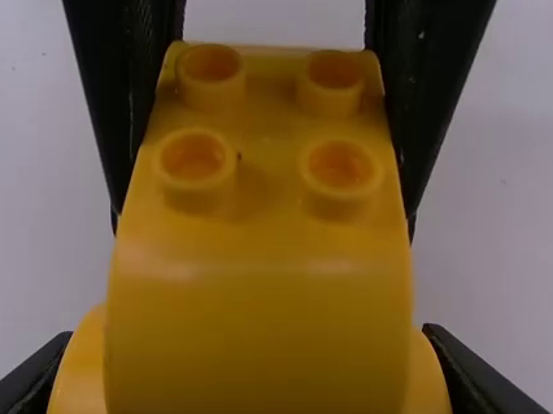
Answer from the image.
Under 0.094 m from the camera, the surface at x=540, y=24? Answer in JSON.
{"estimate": false}
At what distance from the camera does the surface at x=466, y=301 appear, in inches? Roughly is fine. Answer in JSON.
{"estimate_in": 5}
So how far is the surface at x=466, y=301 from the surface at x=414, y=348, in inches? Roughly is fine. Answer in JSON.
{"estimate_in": 2}
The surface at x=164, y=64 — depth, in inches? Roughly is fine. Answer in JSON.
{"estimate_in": 3}
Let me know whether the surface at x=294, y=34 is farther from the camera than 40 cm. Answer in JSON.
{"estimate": false}
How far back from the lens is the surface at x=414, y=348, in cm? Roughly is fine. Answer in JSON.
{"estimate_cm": 8}
